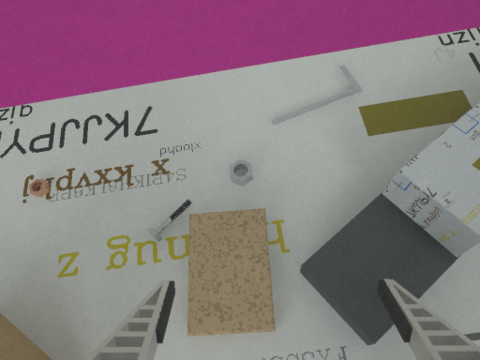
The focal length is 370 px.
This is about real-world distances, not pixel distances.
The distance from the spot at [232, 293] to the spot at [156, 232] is 2.1 in.
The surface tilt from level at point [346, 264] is 0°.
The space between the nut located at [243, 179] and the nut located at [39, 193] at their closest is 4.5 in.
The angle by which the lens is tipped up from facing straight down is 27°.
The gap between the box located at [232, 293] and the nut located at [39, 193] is 3.7 in.
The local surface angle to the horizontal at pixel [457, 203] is 9°.
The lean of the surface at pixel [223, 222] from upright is 90°.
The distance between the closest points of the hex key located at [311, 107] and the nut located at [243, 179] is 1.3 in.
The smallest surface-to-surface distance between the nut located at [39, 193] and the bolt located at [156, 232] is 2.9 in.
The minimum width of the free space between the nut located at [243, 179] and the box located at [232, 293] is 0.7 in.
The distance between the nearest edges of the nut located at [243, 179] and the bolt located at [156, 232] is 1.0 in.
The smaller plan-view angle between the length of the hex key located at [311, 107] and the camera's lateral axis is 22°.
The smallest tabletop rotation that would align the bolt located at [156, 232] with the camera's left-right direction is 46°.
